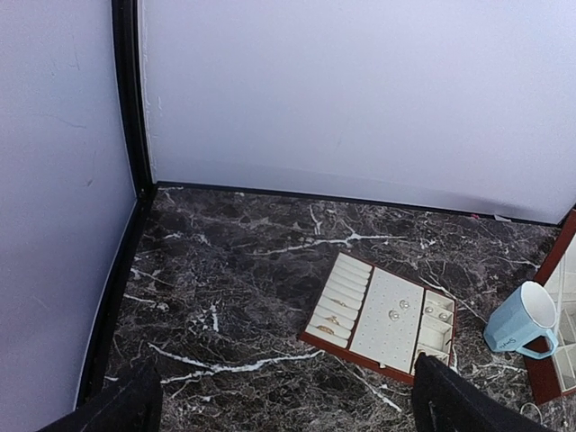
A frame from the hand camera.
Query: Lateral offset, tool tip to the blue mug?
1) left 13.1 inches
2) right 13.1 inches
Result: 2) right 13.1 inches
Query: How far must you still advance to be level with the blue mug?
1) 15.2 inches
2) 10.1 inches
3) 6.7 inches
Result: 3) 6.7 inches
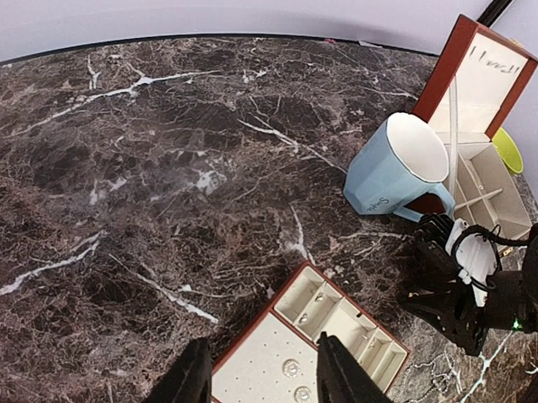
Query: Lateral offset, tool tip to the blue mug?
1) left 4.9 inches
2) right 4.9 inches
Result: 2) right 4.9 inches
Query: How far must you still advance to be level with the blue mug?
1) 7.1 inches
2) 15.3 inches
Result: 1) 7.1 inches
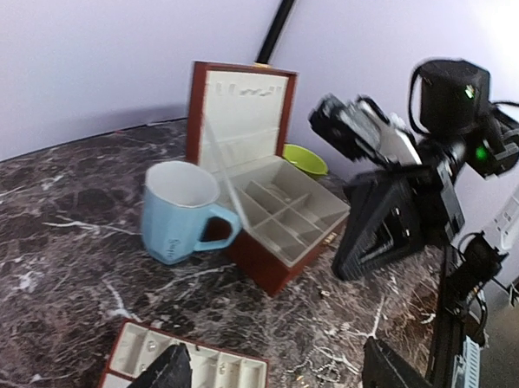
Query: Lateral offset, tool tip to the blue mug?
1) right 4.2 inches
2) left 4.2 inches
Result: 2) left 4.2 inches
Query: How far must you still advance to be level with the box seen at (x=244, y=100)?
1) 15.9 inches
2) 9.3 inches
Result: 1) 15.9 inches
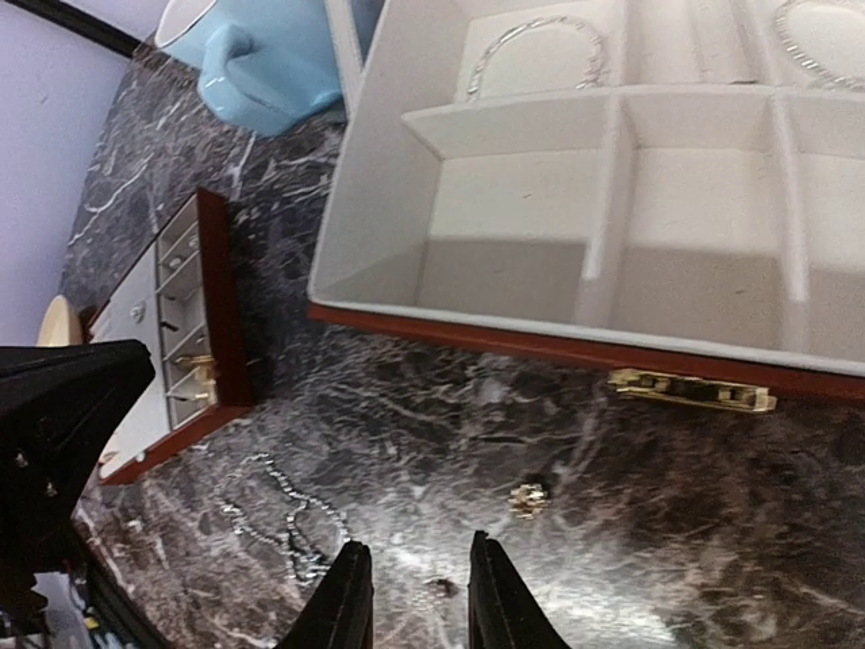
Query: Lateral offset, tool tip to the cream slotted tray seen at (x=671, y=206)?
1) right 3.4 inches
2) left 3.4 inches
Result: 1) right 3.4 inches
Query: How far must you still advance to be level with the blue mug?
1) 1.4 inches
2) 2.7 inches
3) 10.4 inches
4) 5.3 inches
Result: 4) 5.3 inches
